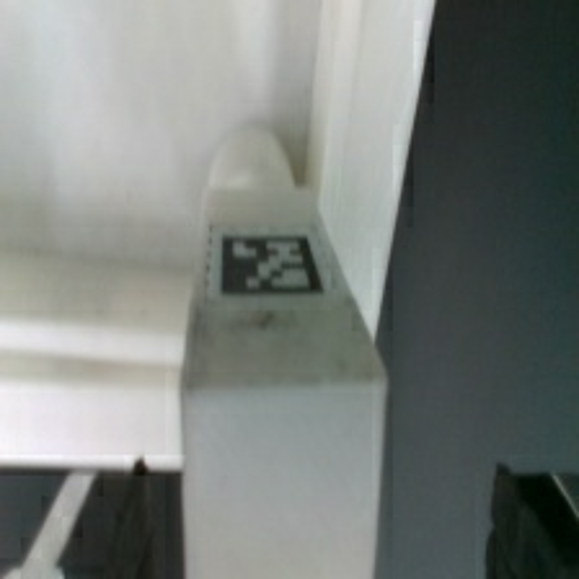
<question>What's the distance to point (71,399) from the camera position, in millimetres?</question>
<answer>138 mm.</answer>
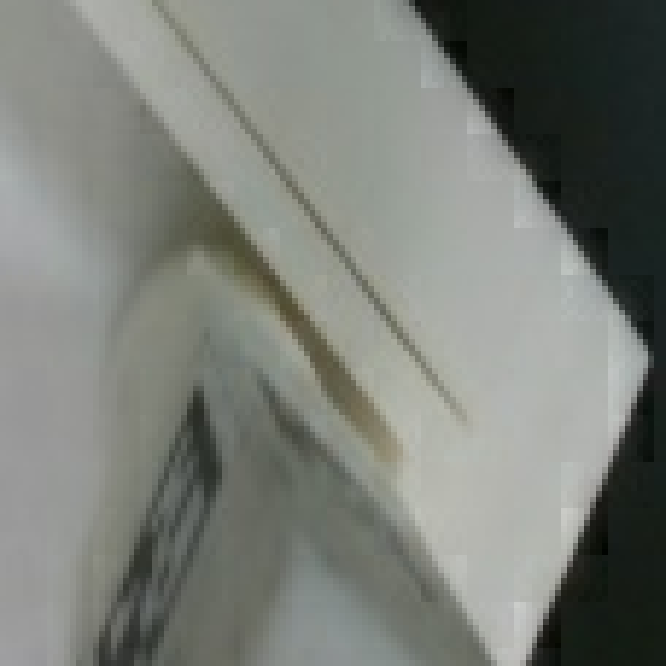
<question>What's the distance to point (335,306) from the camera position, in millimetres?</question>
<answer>132 mm.</answer>
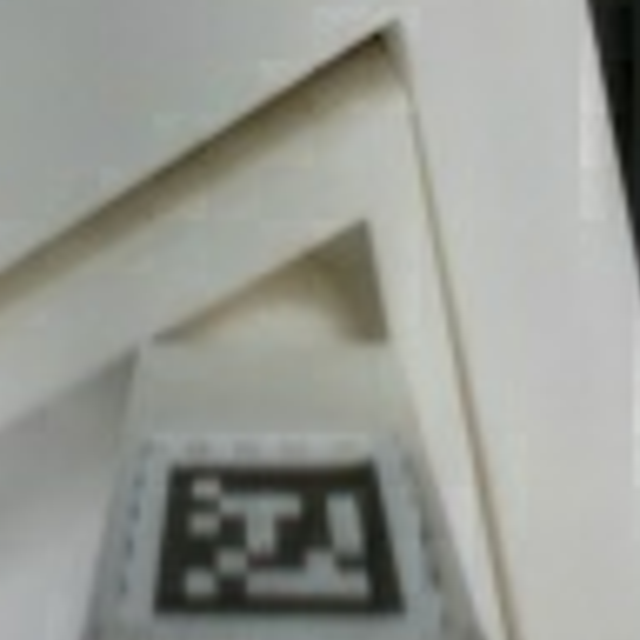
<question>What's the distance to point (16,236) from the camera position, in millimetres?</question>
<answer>124 mm.</answer>
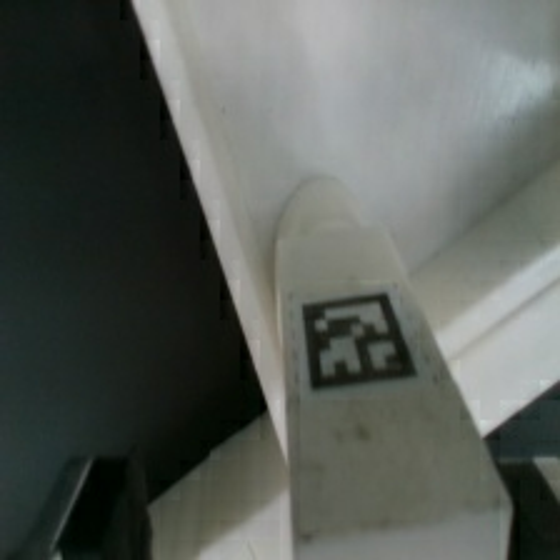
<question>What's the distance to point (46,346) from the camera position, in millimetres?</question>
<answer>148 mm.</answer>
